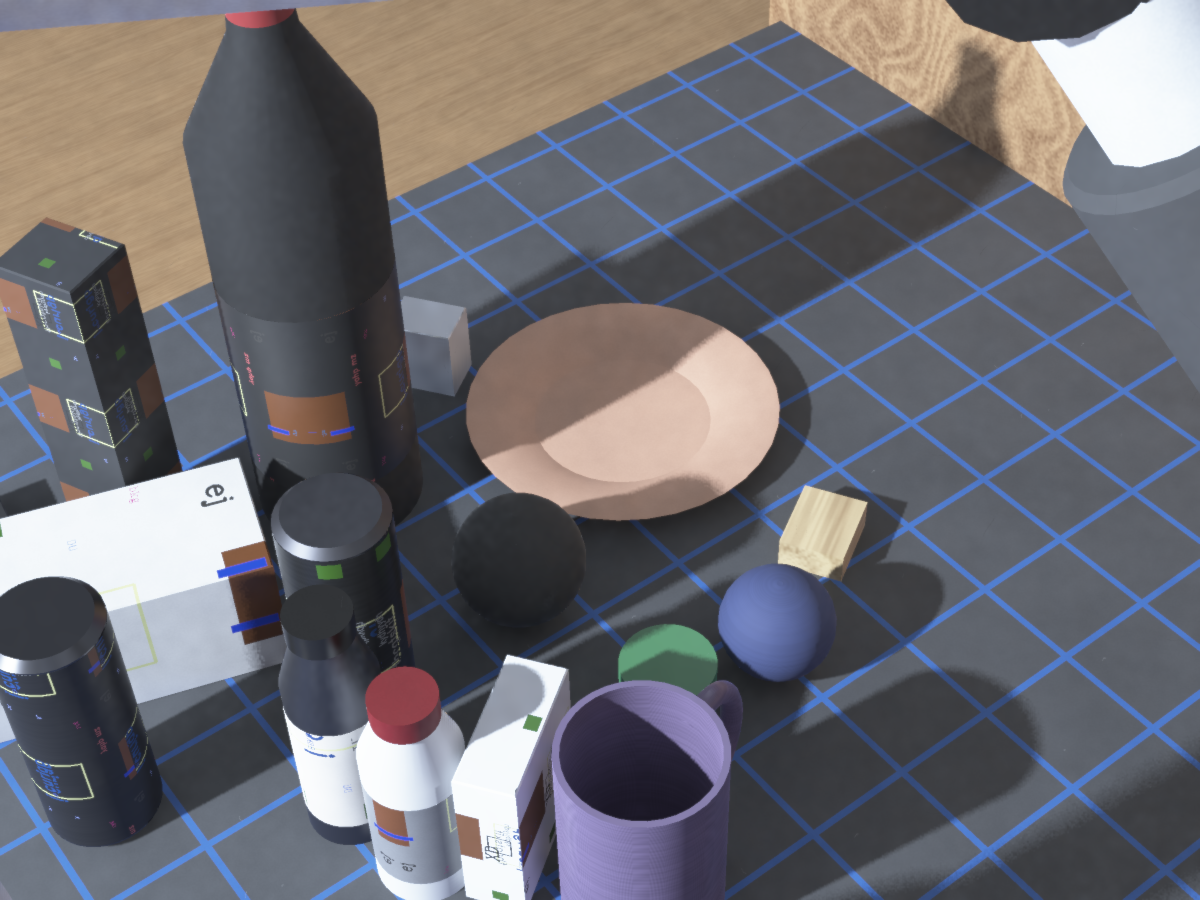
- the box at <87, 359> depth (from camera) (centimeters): 86.4
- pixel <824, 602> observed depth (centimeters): 89.1
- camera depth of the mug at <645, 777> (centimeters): 82.9
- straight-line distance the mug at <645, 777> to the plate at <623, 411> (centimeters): 27.4
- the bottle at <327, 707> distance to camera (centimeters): 78.6
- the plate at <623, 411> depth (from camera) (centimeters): 104.7
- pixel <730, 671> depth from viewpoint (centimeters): 92.2
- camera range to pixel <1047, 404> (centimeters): 105.0
